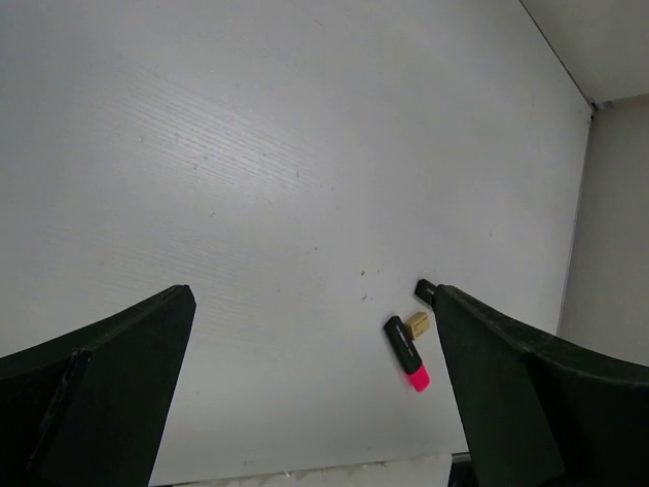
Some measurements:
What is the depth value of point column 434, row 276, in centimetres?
51.4 cm.

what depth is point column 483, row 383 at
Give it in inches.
4.0 in.

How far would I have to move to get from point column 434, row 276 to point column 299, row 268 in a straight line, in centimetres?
21.4 cm.

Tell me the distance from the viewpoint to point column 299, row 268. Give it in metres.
0.378 m.

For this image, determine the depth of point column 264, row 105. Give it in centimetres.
34.3 cm.

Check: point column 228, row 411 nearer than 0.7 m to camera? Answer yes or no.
Yes.

